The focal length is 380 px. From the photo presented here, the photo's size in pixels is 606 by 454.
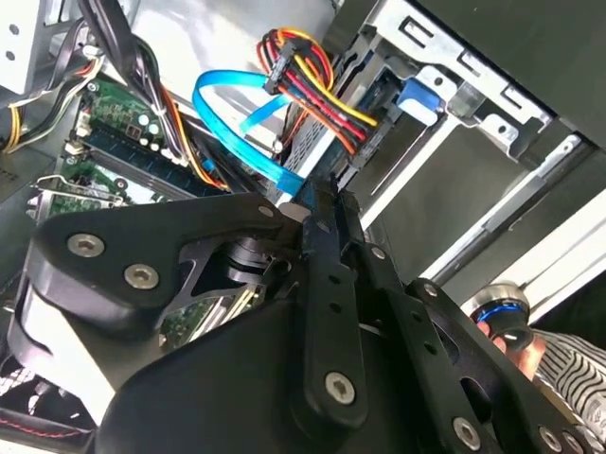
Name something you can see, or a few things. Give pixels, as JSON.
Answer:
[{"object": "light-blue ribbon cable", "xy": [231, 137]}]

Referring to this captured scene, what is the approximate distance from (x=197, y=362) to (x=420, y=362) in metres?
0.045

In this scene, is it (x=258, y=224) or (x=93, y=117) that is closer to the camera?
(x=258, y=224)

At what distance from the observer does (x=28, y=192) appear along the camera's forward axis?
0.996ft

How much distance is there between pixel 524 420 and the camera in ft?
0.263

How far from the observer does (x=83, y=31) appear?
214 mm

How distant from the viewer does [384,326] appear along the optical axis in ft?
0.308

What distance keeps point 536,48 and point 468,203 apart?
0.090m

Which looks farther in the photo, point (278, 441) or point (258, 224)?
point (258, 224)

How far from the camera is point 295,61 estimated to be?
151 mm

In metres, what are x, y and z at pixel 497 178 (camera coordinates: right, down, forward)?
(0.097, -0.023, 0.184)

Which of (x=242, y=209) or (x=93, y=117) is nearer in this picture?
(x=242, y=209)

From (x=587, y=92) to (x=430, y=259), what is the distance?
0.099 meters

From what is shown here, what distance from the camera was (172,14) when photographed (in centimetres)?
27.3

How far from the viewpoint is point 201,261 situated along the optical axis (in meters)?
0.095

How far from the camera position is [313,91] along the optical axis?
0.154 metres

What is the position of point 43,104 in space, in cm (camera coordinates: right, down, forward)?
(-20.8, -9.8, 29.9)

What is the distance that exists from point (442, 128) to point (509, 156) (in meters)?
0.033
